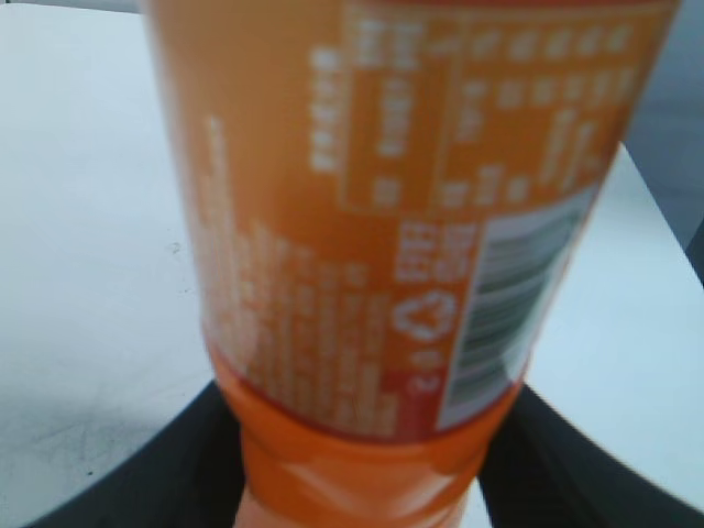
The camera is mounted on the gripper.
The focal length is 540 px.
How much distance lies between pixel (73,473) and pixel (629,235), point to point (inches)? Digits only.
10.6
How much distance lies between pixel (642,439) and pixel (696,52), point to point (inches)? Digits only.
16.8
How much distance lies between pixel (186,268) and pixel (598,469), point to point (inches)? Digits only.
7.8
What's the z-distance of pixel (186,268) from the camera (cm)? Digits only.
24.3
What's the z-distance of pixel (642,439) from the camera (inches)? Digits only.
7.7
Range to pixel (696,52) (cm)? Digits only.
48.3
